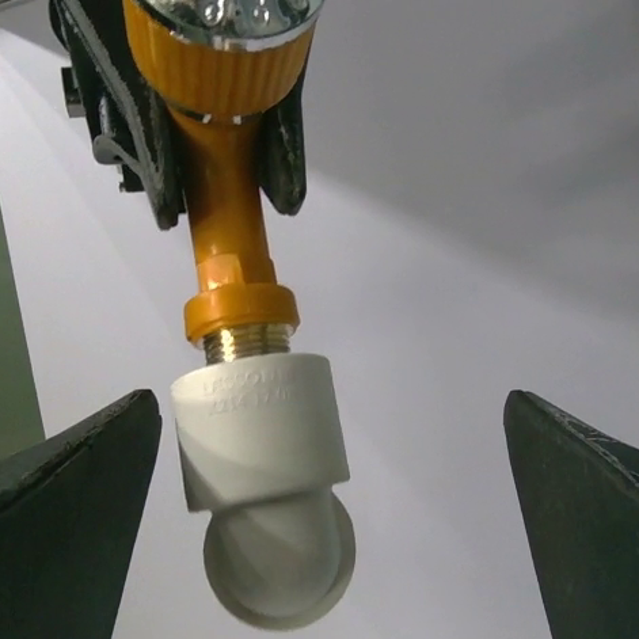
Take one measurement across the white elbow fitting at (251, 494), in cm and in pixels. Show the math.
Physical size: about 3.2 cm
Endpoints: (187, 504), (336, 483)
Size in the image = sqrt((336 - 187)^2 + (504 - 483)^2) = 150 px
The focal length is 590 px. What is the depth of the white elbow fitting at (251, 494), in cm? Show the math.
Distance from the camera = focal length * physical size / size in the image = 590 * 3.2 / 150 = 12.6 cm
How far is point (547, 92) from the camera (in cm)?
75.4
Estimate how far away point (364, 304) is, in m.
0.784
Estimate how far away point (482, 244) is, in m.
0.765
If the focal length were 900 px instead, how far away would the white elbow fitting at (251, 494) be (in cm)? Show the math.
Distance from the camera = focal length * physical size / size in the image = 900 * 3.2 / 150 = 19.2 cm
